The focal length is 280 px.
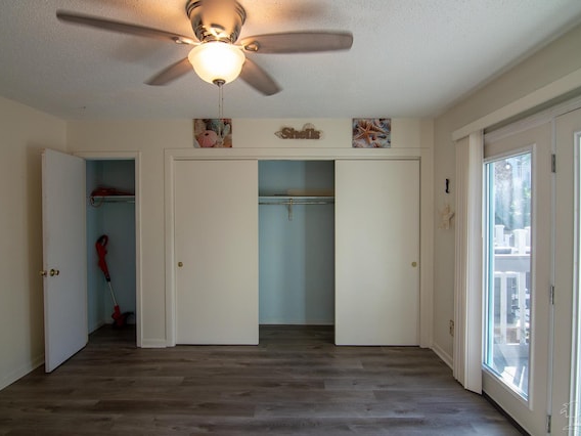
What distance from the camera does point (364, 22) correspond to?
146 cm

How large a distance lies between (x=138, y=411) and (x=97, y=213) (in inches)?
101

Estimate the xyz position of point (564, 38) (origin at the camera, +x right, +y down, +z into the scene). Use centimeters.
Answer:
(150, -99, 155)

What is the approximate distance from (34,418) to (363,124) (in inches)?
146

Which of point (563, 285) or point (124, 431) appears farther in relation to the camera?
point (124, 431)

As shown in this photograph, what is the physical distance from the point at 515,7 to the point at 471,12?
194mm

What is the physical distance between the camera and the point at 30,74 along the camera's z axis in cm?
201

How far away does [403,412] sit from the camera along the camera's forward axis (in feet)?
6.79

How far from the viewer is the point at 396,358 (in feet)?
9.29

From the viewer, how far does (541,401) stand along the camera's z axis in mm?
1740

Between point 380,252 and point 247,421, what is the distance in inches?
78.2

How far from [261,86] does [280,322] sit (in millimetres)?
2924

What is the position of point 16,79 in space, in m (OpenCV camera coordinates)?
(-2.02, -1.02, 2.09)

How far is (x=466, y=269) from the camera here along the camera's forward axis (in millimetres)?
2289

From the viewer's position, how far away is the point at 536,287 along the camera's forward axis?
1.77 metres

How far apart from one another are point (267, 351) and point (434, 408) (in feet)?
5.18

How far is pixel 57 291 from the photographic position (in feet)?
8.69

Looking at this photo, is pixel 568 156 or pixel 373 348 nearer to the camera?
pixel 568 156

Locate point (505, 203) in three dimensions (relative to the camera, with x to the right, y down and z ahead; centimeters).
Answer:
(158, -11, 207)

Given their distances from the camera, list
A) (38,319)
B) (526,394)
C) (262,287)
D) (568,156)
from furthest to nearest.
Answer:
1. (262,287)
2. (38,319)
3. (526,394)
4. (568,156)

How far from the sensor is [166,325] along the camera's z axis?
3084mm

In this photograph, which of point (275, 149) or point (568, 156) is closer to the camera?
point (568, 156)

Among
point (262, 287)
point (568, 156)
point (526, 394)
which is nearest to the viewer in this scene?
point (568, 156)
